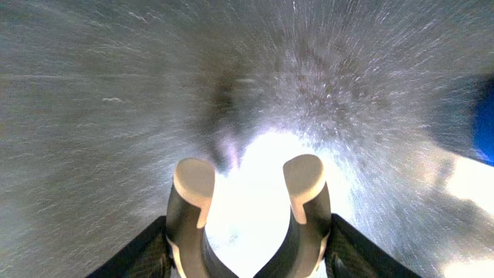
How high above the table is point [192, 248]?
13.3 cm

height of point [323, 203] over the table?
13.3 cm

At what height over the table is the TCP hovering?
12.2 cm

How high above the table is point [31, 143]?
0.0 cm

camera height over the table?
20.9 cm

